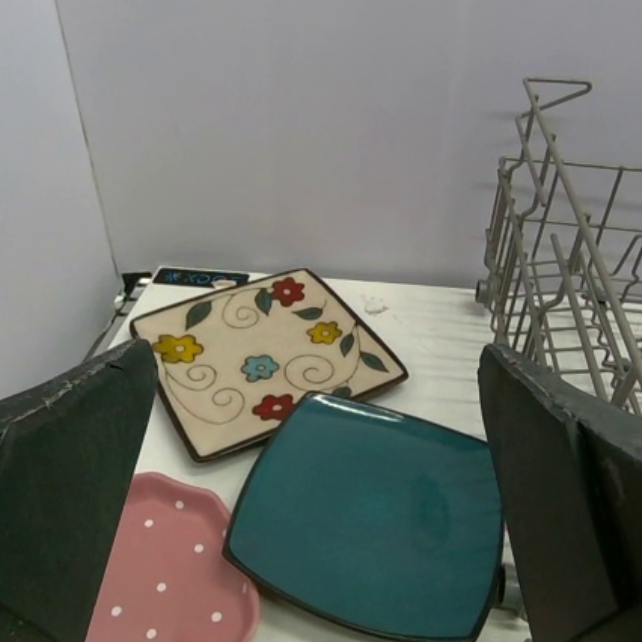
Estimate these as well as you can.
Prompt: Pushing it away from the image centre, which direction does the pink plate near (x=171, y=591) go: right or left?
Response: Left

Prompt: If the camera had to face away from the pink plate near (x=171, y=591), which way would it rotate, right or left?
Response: Right

